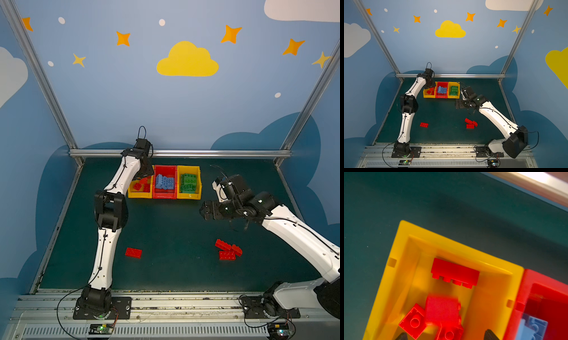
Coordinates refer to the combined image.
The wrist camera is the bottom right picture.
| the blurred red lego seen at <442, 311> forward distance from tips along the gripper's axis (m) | 0.032 |
